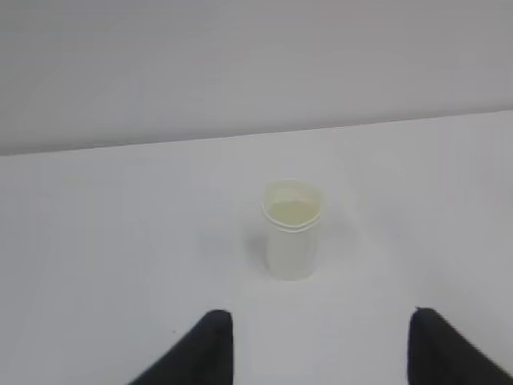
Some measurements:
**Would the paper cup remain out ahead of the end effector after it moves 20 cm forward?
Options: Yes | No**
Yes

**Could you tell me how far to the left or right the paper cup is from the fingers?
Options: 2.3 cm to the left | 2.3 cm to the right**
2.3 cm to the left

